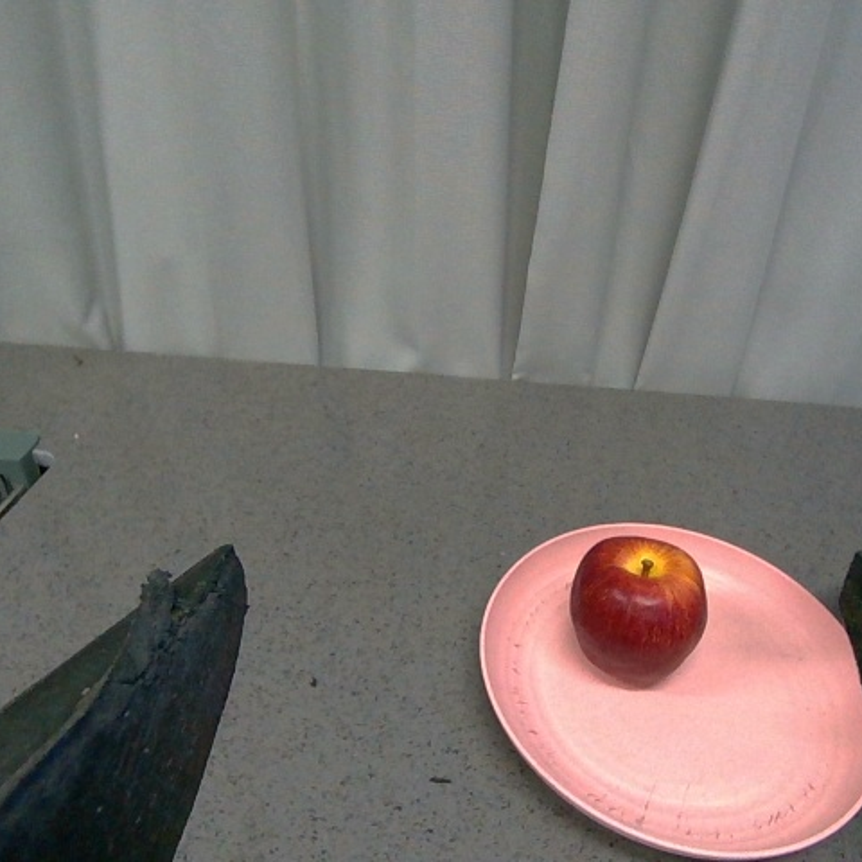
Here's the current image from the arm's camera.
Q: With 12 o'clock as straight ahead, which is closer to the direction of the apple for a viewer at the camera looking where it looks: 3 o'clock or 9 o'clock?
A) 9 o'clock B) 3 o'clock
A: B) 3 o'clock
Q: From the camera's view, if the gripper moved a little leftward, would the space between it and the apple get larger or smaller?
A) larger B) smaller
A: A) larger
